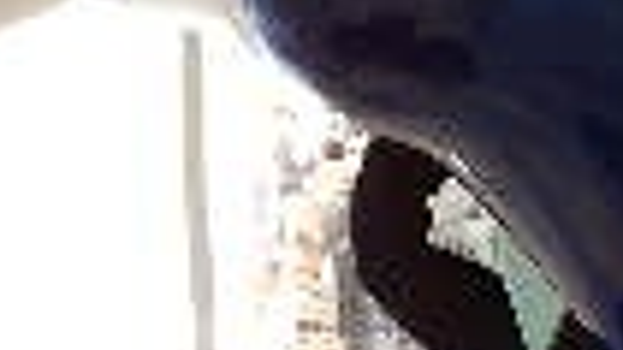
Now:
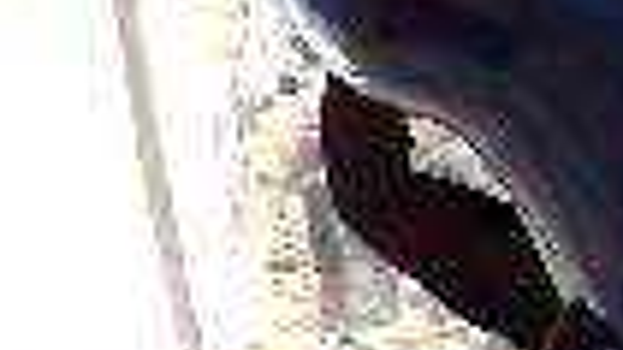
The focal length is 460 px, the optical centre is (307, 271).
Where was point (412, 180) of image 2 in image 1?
[427, 248]
